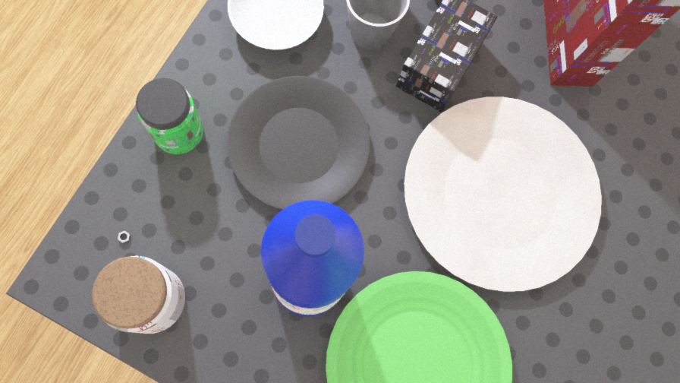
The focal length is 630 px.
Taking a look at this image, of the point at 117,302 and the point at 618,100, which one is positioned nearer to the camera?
the point at 117,302

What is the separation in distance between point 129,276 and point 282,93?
30.2cm

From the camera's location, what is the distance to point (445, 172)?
31.39 inches

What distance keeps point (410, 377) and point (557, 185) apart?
12.06 inches

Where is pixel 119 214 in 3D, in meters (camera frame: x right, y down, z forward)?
(-0.268, 0.028, 0.763)

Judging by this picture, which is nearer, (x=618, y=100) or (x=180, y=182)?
(x=180, y=182)

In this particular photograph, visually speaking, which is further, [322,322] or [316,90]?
[316,90]

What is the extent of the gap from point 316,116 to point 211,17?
0.198 metres

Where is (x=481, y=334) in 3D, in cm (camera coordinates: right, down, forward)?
(16.8, 17.0, 74.4)

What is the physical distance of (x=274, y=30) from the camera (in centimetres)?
83.0

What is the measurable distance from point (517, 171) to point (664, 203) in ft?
0.643

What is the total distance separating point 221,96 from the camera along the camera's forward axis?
80.8 centimetres

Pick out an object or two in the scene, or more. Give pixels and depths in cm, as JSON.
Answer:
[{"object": "plate", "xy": [298, 141], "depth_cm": 79.5}, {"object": "jar", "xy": [138, 295], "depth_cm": 63.6}, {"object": "cup", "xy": [374, 14], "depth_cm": 84.6}]

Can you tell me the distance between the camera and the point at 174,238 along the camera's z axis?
76.0cm

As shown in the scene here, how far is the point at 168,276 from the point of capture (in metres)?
0.662

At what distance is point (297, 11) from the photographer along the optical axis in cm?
83.9

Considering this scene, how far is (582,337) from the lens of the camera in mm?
763

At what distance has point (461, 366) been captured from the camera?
2.432 ft
